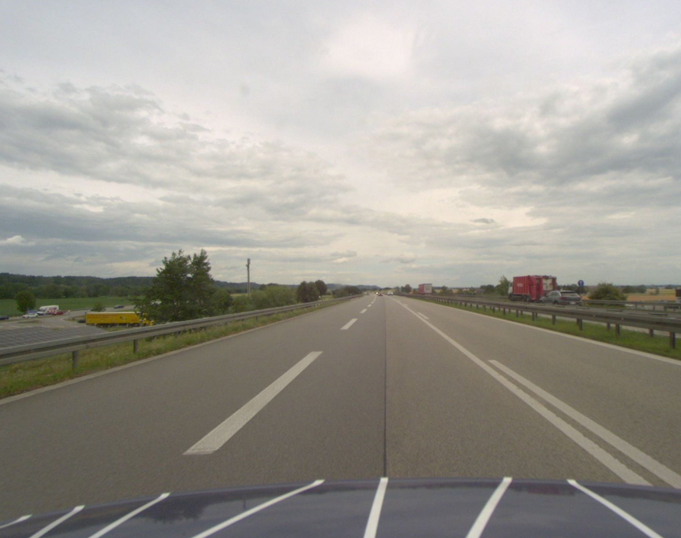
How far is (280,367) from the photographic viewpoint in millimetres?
8351

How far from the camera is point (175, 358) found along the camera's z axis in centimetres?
1061

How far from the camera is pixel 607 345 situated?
8.66 m

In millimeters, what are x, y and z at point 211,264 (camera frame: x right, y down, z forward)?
(-9091, -194, 27919)

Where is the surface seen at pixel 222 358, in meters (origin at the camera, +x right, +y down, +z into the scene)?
(-3.14, 2.45, 10.25)

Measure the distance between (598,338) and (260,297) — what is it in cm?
3577

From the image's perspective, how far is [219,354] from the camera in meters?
10.9

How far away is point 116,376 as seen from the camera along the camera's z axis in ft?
27.8

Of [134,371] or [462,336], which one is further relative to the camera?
[462,336]

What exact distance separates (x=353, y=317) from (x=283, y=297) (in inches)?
814

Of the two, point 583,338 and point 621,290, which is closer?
point 583,338

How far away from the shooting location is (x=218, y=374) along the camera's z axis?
8022 mm

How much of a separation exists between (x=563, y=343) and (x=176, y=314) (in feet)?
75.6

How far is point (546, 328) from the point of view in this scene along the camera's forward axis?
12766 millimetres

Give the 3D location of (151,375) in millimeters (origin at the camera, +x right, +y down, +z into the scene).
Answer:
(-4034, 2333, 8327)

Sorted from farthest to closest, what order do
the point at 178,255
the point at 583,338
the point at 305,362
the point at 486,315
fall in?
1. the point at 178,255
2. the point at 486,315
3. the point at 583,338
4. the point at 305,362

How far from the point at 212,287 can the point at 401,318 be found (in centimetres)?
1411

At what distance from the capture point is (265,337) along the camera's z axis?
47.5 ft

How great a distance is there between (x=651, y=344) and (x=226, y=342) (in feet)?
43.5

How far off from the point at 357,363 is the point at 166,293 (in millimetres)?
20912

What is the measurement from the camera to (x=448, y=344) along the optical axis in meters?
10.4

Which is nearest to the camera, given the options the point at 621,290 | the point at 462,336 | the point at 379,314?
the point at 462,336

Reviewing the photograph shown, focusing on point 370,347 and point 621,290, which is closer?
point 370,347
